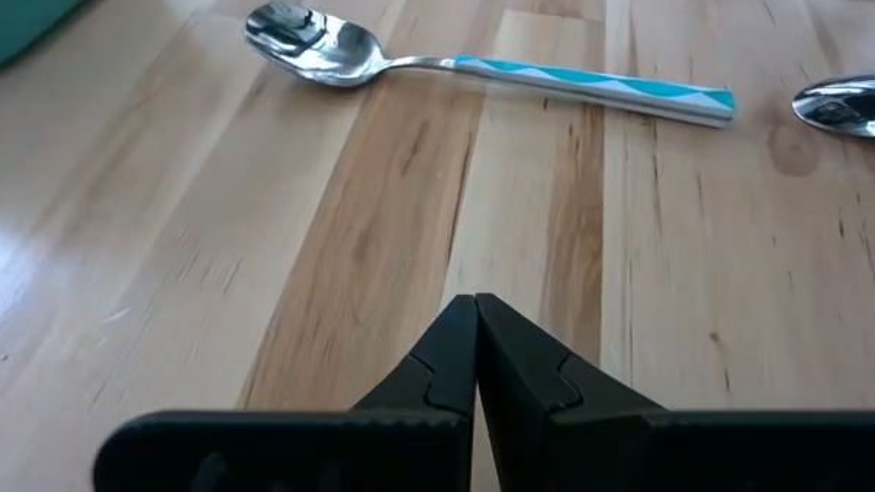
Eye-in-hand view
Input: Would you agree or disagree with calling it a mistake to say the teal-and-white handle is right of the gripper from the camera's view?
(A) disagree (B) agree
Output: (A) disagree
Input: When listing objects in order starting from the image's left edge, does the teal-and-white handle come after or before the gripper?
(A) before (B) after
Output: (B) after
